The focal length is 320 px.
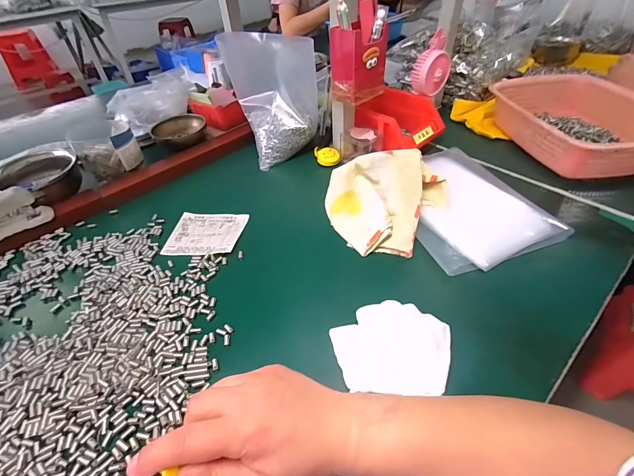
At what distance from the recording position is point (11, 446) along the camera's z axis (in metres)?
0.289

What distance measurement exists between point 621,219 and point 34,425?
0.730 m

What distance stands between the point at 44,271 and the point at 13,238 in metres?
0.089

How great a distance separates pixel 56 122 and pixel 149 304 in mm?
661

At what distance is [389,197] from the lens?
1.472 feet

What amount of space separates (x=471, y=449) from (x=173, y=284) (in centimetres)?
35.7

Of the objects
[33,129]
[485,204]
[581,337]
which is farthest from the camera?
[33,129]

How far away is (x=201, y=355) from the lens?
0.340m

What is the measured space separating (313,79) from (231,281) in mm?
344

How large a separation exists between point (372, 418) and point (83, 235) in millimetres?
497

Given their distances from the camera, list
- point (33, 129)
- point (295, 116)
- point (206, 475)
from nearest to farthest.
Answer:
1. point (206, 475)
2. point (295, 116)
3. point (33, 129)

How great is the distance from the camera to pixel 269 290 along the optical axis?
0.402 m

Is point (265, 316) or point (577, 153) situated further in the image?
point (577, 153)

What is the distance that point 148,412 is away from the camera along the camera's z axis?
301 millimetres

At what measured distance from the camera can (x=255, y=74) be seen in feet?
1.878

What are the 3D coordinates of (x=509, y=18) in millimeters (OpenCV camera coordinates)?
(651, -743, 1085)

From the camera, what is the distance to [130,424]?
295mm

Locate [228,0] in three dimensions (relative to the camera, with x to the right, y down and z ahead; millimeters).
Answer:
(-171, -458, 618)

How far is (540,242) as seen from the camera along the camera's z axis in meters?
0.405

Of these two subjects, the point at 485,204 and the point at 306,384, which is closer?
the point at 306,384

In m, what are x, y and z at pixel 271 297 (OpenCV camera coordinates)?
(-0.056, 0.074, 0.396)

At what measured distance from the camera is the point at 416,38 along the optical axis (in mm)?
717
